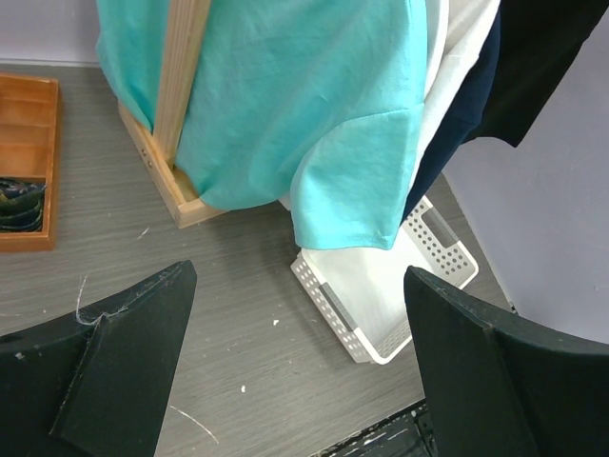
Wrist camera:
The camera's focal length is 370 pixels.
Taking depth into account, pixel 539,150 and pixel 427,277 are 780 millimeters apart.
Taking depth into account, pixel 109,361 and pixel 132,263 are 494 millimeters apart.
Taking depth into account, pixel 37,440 and pixel 418,394 are 643 millimeters apart.
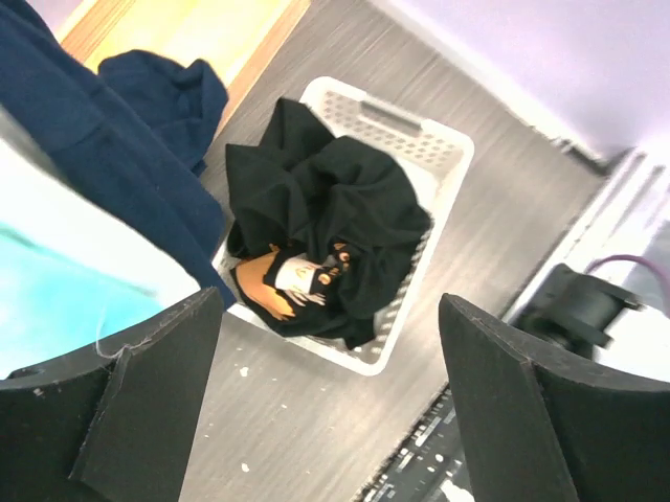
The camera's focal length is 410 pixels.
Taking depth into account, pixel 625,161 and pixel 314,195 are 468 millimeters apart.
Taking depth into account, pixel 575,393 and pixel 650,179 are 655 millimeters apart.
Taking depth into account, pixel 428,19 and pixel 128,224 are 623 millimeters apart.
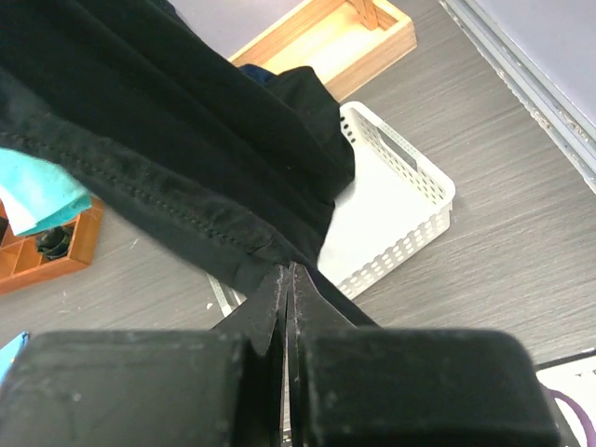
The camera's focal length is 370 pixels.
Taking depth into account, pixel 189,285 and pixel 577,324 are 507 millimeters apart.
Taking depth into account, pixel 366,228 and pixel 438,263 are 103 millimeters apart.
Taking depth into account, pixel 179,277 and pixel 562,82 are 633 millimeters apart.
